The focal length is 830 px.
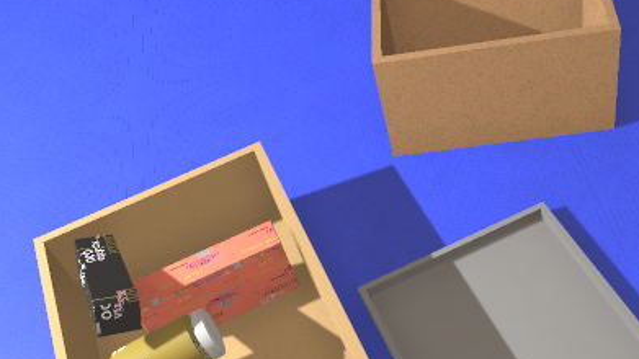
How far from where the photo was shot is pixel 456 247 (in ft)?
3.289

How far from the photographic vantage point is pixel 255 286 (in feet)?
3.300

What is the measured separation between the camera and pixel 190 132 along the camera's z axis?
1280 mm

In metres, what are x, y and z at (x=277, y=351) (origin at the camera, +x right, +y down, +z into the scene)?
(-0.050, 0.205, 0.982)

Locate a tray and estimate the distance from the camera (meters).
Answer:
(510, 340), 0.922 meters

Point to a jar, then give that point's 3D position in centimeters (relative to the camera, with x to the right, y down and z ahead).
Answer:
(165, 356), at (-16.3, 19.0, 89.1)

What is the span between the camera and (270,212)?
1.131 m

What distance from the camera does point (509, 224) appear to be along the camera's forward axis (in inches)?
39.78

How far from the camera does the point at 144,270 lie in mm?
1114

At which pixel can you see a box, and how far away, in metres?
[218,279], 0.974 metres

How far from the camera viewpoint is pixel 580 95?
3.460ft

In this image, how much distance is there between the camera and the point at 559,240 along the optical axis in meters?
0.995
